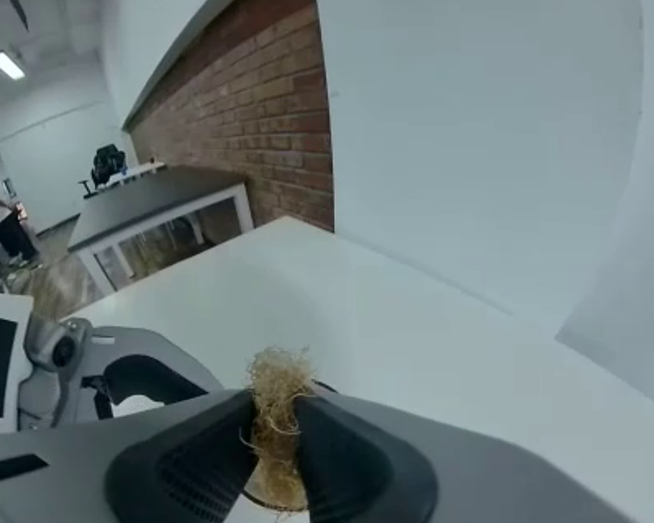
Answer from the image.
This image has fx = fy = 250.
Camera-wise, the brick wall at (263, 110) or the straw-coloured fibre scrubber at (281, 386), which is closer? straw-coloured fibre scrubber
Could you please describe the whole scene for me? A gripper with dark fingers holds a bundle of straw-coloured fibres above a plain white tabletop. Beyond it are a white wall, a section of red brick wall and a grey-topped table with white legs. Further back in the room there is a black office chair, and a ceiling light is on.
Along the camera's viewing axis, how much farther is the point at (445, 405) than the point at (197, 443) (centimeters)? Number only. 17.0
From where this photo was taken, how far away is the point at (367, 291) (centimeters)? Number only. 37.4
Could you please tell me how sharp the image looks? Slightly soft, with wide-angle distortion.
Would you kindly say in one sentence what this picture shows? It shows a gripper holding a tuft of straw-coloured fibres over a white table in an office-like room.
